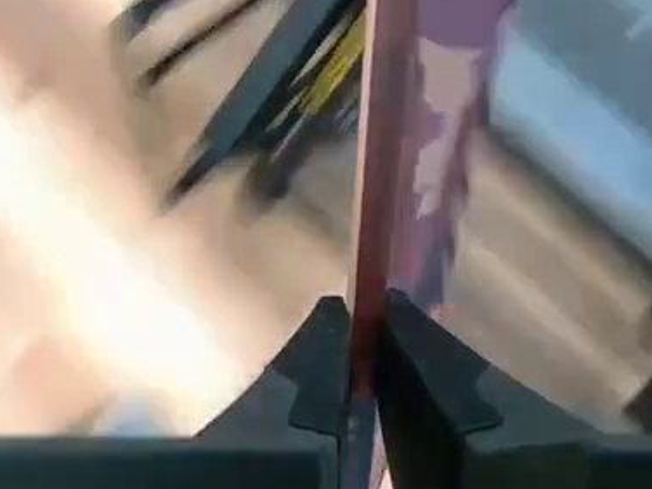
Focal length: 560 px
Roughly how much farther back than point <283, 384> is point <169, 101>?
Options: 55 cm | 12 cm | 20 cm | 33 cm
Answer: 33 cm
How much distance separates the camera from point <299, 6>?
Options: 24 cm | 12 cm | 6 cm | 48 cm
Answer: 24 cm
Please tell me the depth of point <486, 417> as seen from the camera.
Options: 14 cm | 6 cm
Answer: 6 cm
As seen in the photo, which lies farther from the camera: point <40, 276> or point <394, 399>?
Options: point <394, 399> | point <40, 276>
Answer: point <40, 276>
